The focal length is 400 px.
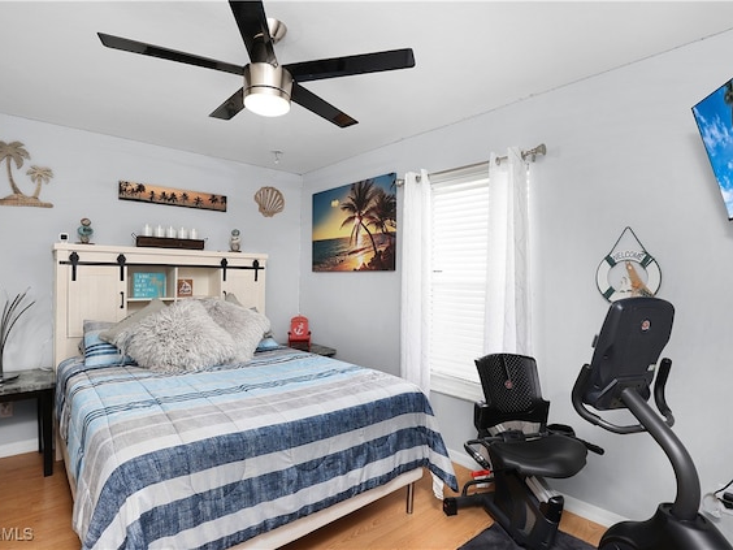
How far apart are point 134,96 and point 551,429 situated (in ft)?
11.1

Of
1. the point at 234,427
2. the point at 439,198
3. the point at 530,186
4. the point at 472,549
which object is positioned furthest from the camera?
the point at 439,198

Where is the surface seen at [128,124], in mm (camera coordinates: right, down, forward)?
(-1883, -1190, 3130)

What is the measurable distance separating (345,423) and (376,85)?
1989 millimetres

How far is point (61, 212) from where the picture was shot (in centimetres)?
318

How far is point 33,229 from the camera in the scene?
3.06 meters

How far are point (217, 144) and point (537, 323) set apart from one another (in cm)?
307

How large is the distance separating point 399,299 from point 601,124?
6.27ft

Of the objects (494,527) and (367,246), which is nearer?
(494,527)

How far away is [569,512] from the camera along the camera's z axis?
2.42m

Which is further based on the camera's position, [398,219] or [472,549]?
[398,219]

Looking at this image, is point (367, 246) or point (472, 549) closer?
point (472, 549)

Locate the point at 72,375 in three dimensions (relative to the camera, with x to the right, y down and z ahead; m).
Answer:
(-1.81, 0.61, 2.43)

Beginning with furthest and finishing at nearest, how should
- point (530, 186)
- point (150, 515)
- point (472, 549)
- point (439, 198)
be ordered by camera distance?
1. point (439, 198)
2. point (530, 186)
3. point (472, 549)
4. point (150, 515)

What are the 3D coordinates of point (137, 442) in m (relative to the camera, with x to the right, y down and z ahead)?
(-0.87, 0.63, 1.50)

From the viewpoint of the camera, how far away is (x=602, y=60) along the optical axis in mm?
2239

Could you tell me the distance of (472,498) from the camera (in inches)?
96.3

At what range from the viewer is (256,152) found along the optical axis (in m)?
3.87

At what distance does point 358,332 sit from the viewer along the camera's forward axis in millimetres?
3894

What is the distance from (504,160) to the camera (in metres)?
2.71

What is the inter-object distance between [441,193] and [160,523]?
8.89 ft

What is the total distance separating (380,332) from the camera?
3.68 meters

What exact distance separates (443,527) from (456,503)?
18 centimetres
